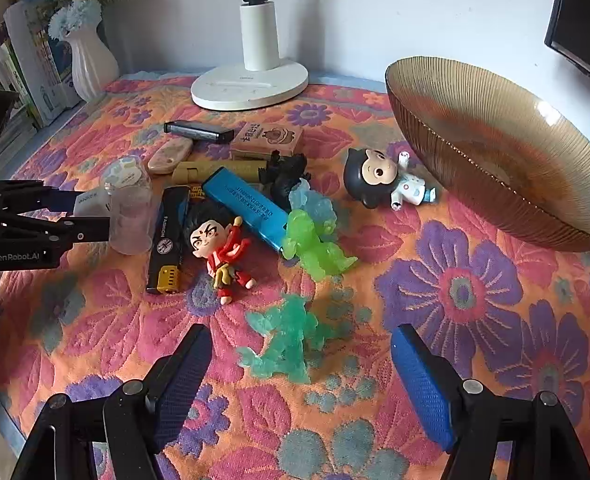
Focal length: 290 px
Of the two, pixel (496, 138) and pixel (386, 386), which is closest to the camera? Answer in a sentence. When pixel (496, 138) and pixel (386, 386) are compared by distance to the camera, the closer is pixel (386, 386).
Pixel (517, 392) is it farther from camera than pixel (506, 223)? no
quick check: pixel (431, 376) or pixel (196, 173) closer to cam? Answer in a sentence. Weighing pixel (431, 376) against pixel (196, 173) for camera distance, the nearer is pixel (431, 376).
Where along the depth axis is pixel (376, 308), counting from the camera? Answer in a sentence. Relative to the camera, pixel (376, 308) sits at a depth of 16.1 cm.
